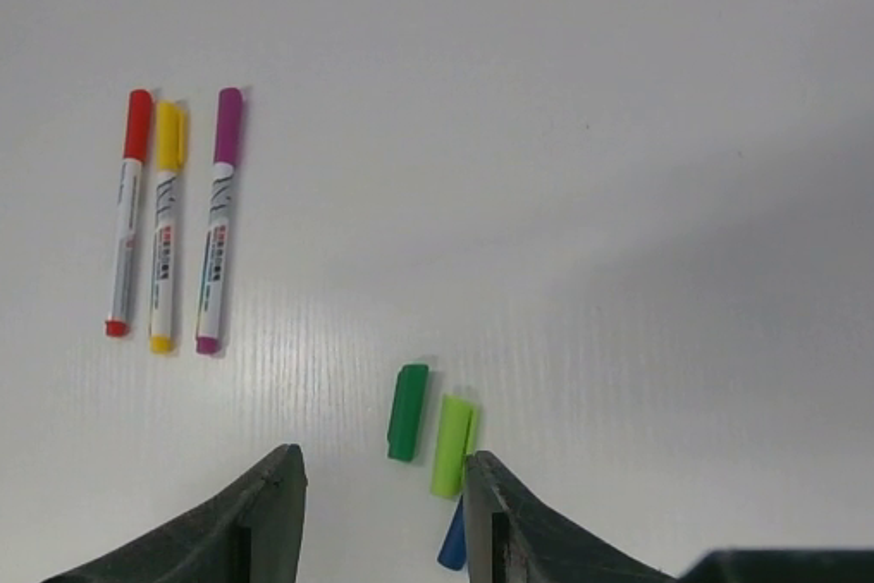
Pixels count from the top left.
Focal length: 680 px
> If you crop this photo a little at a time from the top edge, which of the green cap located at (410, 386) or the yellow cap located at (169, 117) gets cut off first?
The yellow cap.
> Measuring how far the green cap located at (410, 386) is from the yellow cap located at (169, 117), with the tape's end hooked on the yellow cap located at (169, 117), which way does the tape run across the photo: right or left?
Right.
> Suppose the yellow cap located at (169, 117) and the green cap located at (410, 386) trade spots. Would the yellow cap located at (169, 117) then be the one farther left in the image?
No.
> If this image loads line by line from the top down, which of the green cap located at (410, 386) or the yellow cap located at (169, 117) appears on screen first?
The yellow cap.
